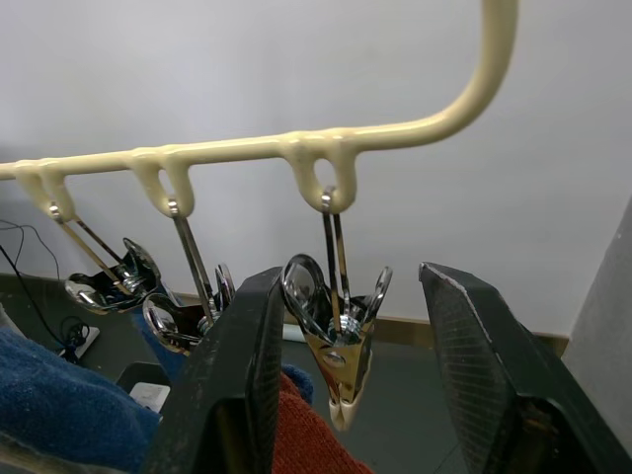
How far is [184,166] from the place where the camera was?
0.406ft

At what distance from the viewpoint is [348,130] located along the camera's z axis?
0.334 feet

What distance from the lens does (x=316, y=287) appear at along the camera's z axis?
122mm

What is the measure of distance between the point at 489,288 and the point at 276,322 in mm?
46

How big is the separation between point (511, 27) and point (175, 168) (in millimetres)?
100

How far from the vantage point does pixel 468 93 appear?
0.089 metres

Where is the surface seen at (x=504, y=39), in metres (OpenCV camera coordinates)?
(0.041, -0.043, 0.084)

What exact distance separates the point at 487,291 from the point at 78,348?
4.250 ft

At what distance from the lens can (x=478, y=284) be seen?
81 millimetres

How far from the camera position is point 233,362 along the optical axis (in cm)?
6.5

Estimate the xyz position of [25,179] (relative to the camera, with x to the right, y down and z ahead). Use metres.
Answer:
(-0.109, -0.020, 0.142)

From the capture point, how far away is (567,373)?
0.203 feet

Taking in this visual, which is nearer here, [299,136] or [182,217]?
[299,136]

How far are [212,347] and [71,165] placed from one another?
0.103 metres

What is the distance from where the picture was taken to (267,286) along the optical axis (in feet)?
0.282

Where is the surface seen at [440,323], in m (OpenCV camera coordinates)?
(0.030, 0.022, 0.092)

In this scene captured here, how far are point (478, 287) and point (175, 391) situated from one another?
61 mm

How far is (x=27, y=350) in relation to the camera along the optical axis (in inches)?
6.88

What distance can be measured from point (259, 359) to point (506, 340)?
43 mm
